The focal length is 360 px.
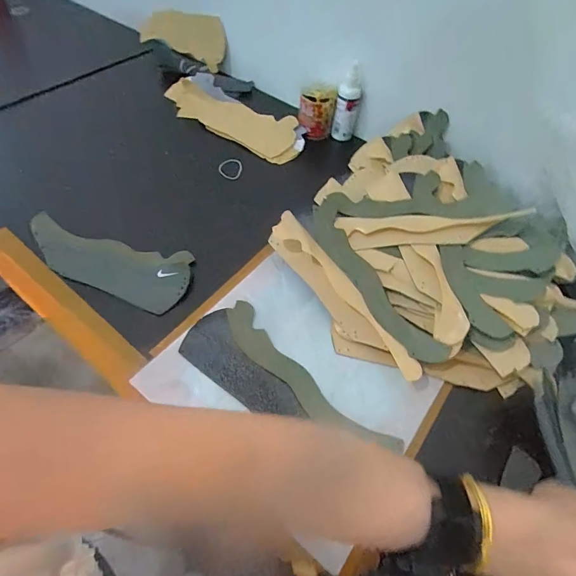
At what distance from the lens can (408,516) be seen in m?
0.239

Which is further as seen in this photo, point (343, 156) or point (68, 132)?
point (68, 132)

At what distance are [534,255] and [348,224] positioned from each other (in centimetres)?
22.9

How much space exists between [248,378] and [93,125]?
2.432ft

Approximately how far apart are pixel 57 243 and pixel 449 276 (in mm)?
527

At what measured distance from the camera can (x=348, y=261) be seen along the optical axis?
0.473 metres

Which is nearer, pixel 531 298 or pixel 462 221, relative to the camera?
pixel 531 298

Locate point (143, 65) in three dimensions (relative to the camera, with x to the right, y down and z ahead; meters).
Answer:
(-0.323, -0.496, 0.811)

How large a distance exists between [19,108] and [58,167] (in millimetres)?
142

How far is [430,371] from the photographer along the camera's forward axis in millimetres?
426

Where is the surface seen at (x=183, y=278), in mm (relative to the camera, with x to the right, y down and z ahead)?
(-139, -13, 482)

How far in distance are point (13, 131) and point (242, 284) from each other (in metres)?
0.715

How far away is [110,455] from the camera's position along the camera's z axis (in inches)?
7.61

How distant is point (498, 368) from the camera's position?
402mm

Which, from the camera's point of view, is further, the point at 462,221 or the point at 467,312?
the point at 462,221

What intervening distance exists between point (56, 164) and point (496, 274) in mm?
953

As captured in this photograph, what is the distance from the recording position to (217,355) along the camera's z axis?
0.425m

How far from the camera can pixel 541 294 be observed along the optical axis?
0.423 m

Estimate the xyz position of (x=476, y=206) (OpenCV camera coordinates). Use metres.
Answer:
(0.250, -0.108, 0.484)

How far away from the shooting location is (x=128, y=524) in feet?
0.650

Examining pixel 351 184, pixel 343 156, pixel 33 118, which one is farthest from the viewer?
pixel 33 118

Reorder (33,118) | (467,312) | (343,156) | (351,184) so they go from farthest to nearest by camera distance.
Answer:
1. (33,118)
2. (343,156)
3. (351,184)
4. (467,312)

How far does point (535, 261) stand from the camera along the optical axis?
1.447 ft
